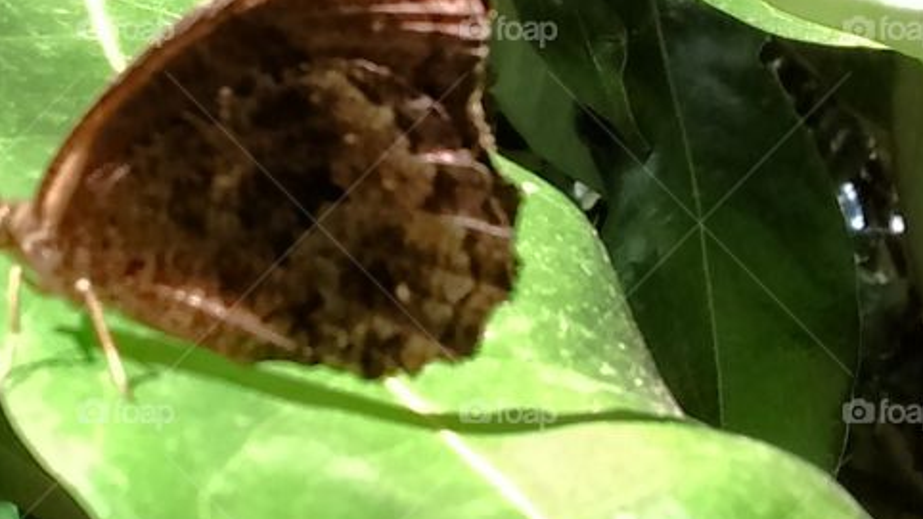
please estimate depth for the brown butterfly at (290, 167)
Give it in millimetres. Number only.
191
